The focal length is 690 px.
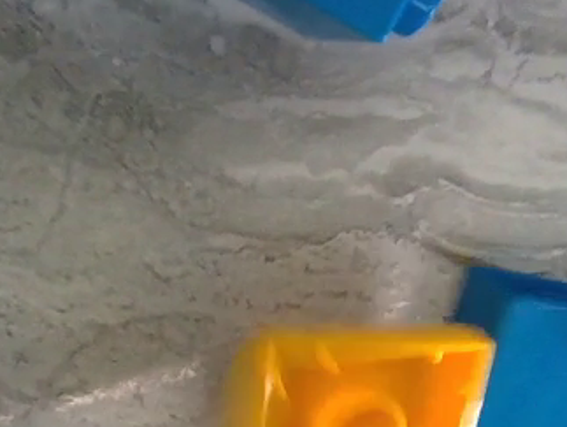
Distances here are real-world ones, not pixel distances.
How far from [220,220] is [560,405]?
65mm

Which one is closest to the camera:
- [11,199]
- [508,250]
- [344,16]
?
[344,16]

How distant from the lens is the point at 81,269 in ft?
0.349

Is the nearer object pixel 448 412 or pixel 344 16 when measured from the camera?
pixel 344 16

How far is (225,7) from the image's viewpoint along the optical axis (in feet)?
0.332

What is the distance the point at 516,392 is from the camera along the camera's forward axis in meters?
0.114

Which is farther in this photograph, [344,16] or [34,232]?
[34,232]

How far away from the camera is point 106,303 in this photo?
0.109 meters

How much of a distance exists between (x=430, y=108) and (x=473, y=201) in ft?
0.060

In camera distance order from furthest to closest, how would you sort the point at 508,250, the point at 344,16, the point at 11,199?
the point at 508,250
the point at 11,199
the point at 344,16

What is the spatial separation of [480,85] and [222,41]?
0.140ft

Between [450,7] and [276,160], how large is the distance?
0.118ft

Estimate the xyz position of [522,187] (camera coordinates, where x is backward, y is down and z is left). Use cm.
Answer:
(-12.0, -0.4, -4.1)

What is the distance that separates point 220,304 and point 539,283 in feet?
0.181

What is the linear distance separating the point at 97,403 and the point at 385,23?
76 millimetres

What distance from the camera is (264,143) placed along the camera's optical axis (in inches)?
4.24

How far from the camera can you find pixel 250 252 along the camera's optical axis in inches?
4.40

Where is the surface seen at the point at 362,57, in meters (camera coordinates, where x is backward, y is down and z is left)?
(-0.108, -0.024, -0.012)

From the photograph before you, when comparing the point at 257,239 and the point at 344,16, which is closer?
the point at 344,16

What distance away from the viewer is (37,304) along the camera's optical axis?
10.6 centimetres

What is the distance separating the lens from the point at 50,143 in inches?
3.96

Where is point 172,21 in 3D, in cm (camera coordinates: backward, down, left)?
(-10.0, -2.8, 1.6)

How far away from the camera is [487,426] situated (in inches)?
4.52
